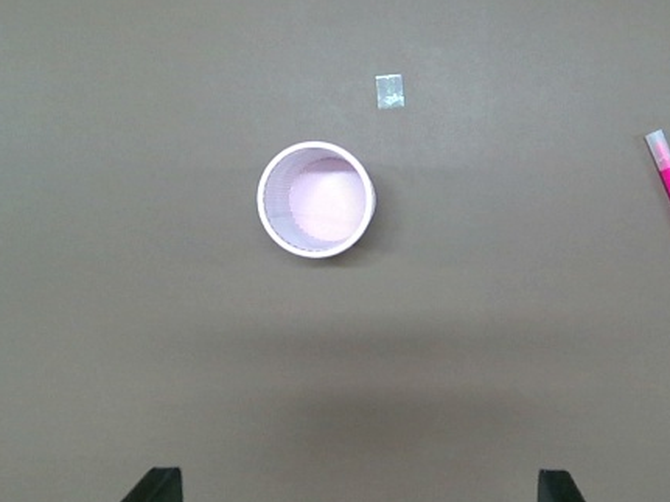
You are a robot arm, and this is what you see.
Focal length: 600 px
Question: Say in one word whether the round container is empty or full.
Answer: Empty

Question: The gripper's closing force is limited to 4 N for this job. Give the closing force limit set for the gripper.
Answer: 4 N

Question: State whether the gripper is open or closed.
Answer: It is open.

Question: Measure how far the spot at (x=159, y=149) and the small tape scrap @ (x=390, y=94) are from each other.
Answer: Close to 0.223 metres.

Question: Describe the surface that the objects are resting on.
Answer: The objects are on a plain, flat grey surface.

